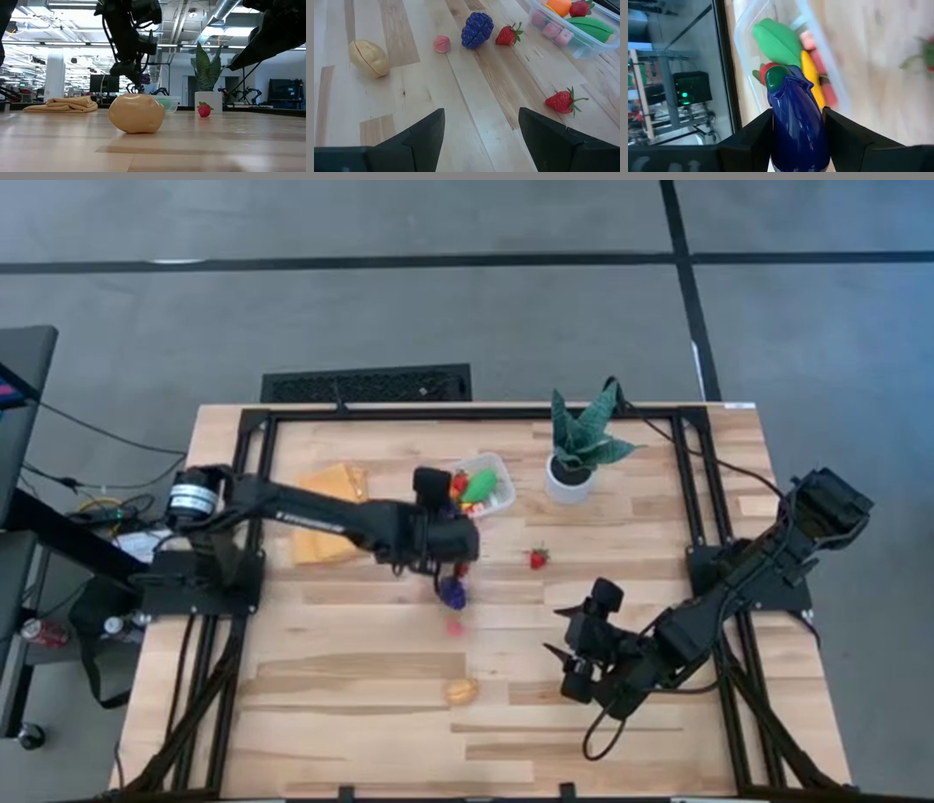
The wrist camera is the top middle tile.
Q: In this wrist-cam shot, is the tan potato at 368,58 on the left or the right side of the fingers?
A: left
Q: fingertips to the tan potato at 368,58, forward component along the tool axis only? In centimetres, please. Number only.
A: 10.0
